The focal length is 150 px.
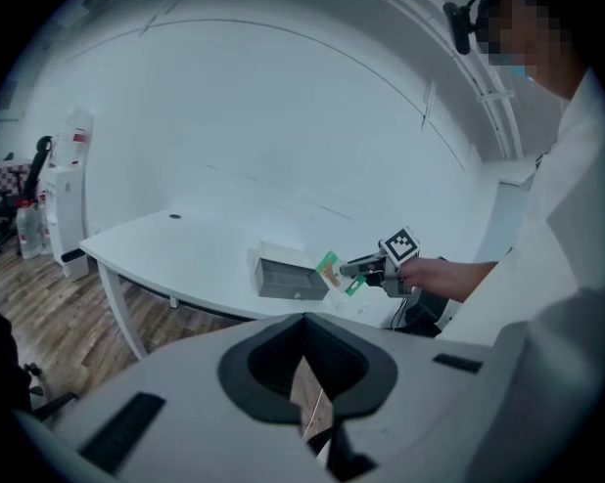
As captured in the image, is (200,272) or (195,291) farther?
(200,272)

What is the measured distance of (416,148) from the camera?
0.861m

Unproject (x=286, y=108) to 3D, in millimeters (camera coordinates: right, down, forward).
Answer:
(-88, -747, 655)

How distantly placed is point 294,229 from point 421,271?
0.715 meters

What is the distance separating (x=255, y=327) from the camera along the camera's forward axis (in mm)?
82

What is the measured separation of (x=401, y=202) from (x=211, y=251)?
1241mm

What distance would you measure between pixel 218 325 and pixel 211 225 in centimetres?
75.7

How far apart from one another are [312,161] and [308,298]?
0.723 meters

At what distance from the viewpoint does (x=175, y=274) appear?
329mm

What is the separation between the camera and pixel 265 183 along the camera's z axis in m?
0.779

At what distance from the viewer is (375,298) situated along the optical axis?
4.189 ft

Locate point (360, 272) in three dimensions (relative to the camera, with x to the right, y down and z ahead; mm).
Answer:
(140, 74, 338)

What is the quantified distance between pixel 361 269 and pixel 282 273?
0.315 m

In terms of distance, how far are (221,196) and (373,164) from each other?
3.139 ft

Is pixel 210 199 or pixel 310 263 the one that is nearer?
pixel 310 263

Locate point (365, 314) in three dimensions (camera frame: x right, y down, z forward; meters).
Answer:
(0.636, 0.734, 1.332)

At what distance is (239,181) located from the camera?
747 millimetres

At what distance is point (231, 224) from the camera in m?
0.813

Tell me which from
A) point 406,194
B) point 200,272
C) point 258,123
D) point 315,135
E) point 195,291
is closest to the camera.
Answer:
point 195,291

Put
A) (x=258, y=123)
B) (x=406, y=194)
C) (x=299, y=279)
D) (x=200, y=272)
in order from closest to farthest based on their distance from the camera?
1. (x=200, y=272)
2. (x=299, y=279)
3. (x=258, y=123)
4. (x=406, y=194)

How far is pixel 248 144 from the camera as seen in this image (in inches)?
27.13

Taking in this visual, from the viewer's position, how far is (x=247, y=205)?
80.0cm
